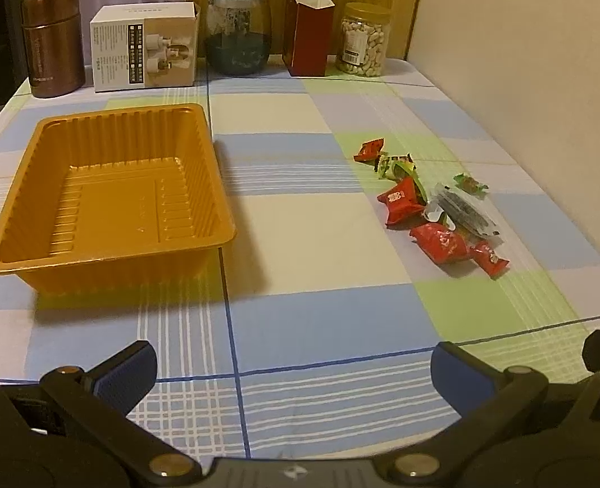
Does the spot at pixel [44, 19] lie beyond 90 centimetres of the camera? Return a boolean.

False

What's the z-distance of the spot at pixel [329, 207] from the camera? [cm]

The camera sees the spot at pixel [329, 207] at a depth of 47.2 centimetres.

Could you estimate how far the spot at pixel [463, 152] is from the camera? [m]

The distance from the camera to the spot at pixel [463, 152] is 0.610 metres.

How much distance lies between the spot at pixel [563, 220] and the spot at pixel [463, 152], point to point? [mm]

The distance from the spot at pixel [563, 220] to the spot at pixel [463, 152] is 190 millimetres.

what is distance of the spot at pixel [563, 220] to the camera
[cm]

The spot at pixel [563, 220] appears at a camera distance of 50.6 centimetres.

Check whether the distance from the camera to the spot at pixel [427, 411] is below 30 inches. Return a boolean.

True

